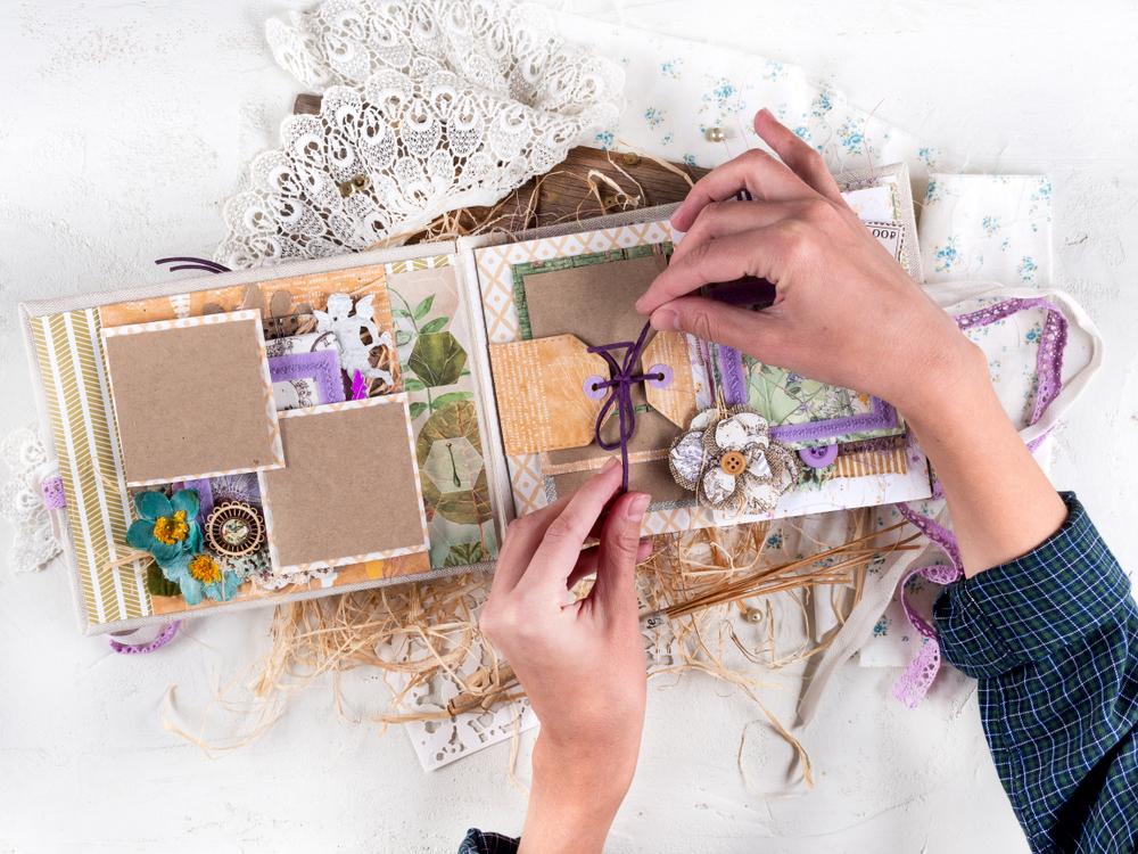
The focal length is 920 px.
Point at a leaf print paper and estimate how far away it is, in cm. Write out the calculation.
Position in the image: (442, 410)
Edges: (419, 260), (467, 563)
Span in the image = sqrt((467 - 419)**2 + (563 - 260)**2) = 307 px
Physical span ~ 15.9 cm
Distance = focal length * physical span / span in the image = 920 * 15.9 / 307 = 47.6 cm
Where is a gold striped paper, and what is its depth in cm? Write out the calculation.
Position in the image: (89, 461)
Edges: (64, 313), (116, 618)
Span in the image = sqrt((116 - 64)**2 + (618 - 313)**2) = 309 px
Physical span ~ 16.1 cm
Distance = focal length * physical span / span in the image = 920 * 16.1 / 309 = 47.9 cm
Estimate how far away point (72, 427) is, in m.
0.476
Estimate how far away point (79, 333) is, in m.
0.474
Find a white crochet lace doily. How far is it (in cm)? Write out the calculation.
Position in the image: (395, 159)
Edges: (228, 218), (576, 118)
Span in the image = sqrt((576 - 228)**2 + (218 - 118)**2) = 362 px
Physical span ~ 19.5 cm
Distance = focal length * physical span / span in the image = 920 * 19.5 / 362 = 49.6 cm
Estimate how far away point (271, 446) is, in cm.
46.1
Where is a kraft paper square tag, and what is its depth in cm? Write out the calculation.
Position in the image: (194, 397)
Edges: (116, 327), (269, 468)
Span in the image = sqrt((269 - 116)**2 + (468 - 327)**2) = 208 px
Physical span ~ 10.4 cm
Distance = focal length * physical span / span in the image = 920 * 10.4 / 208 = 46.0 cm
